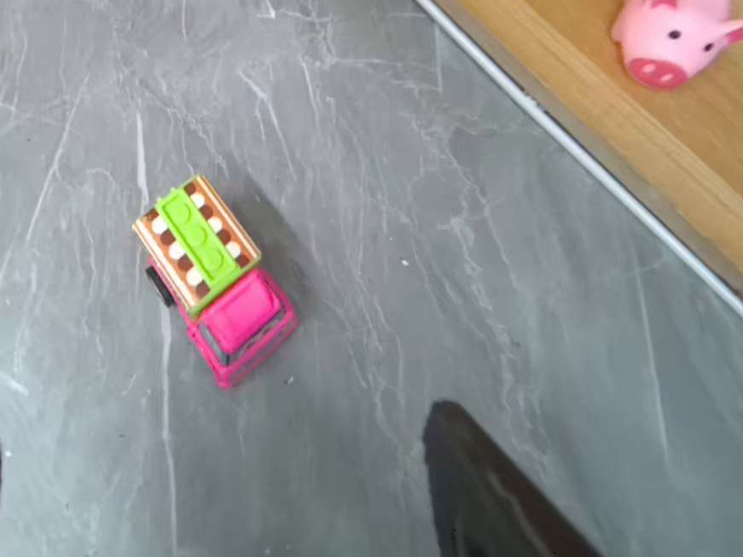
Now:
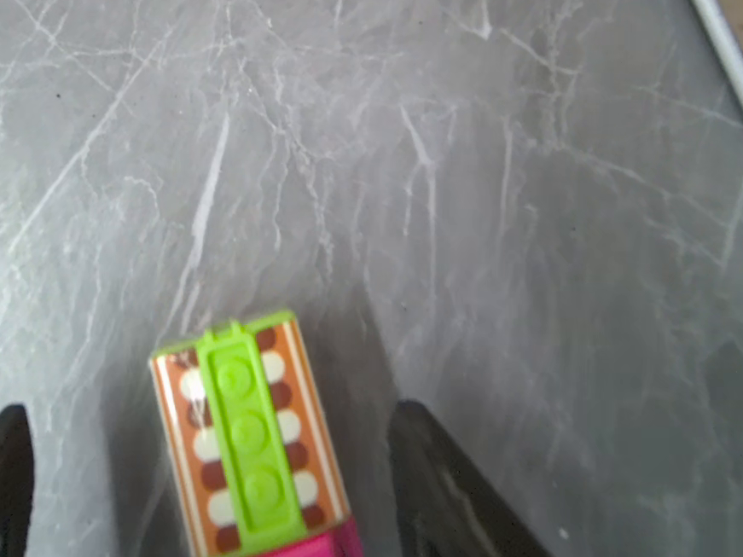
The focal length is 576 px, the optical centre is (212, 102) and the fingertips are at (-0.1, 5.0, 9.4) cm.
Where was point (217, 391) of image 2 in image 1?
[173, 223]
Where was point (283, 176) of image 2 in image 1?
[183, 134]
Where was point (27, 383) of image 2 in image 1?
[64, 313]
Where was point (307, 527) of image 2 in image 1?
[241, 267]
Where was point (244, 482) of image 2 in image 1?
[201, 259]
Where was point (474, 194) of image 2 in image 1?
[295, 103]
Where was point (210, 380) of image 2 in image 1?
[167, 218]
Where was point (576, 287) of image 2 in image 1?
[367, 131]
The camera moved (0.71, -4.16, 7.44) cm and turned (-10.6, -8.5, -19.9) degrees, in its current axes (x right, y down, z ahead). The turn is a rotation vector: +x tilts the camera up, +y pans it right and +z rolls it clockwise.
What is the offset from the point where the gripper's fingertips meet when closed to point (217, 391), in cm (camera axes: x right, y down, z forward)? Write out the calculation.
Match in image 1: (173, 223)
Lens distortion: small
Without the rotation = (173, 223) rotated by (10.6, 8.5, 19.9) degrees = (237, 111)
Disparity in y = 111 - 391 = -280 px
Pixels from centre = 111 - 102 = 9 px
Depth = (focal length · move down - pixels from centre · move ahead) / disparity = (576 · (-4.16) - 9 · 7.44) / (-280) = (-2396.16 - 66.96) / (-280) = -2463.12 / (-280) = 8.8 cm
Right of the camera ≈ 0.1 cm
Down from the camera ≈ 4.2 cm
Offset = (right, down, depth) - fingertips = (0.1, 4.2, 8.8) - (-0.1, 5.0, 9.4) = (0.2, -0.8, -0.6) cm
Would closing now pinch that exact spot? maybe
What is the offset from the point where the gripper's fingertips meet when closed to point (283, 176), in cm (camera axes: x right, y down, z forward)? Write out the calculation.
Match in image 1: (183, 134)
Lens distortion: small
Without the rotation = (183, 134) rotated by (10.6, 8.5, 19.9) degrees = (277, 32)
Disparity in y = 32 - 176 = -144 px
Pixels from centre = 32 - 102 = -70 px
Depth = (focal length · move down - pixels from centre · move ahead) / disparity = (576 · (-4.16) - (-70) · 7.44) / (-144) = (-2396.16 - (-520.8)) / (-144) = -1875.36 / (-144) = 13.0 cm
Right of the camera = (x - centre x) · depth / focal length = (283 - 212) · 13.0 / 576 = 1.6 cm
Down from the camera = (y - centre y) · depth / focal length = (176 - 102) · 13.0 / 576 = 1.7 cm
Offset = (right, down, depth) - fingertips = (1.6, 1.7, 13.0) - (-0.1, 5.0, 9.4) = (1.7, -3.3, 3.6) cm
Would closing now pinch that exact spot? no
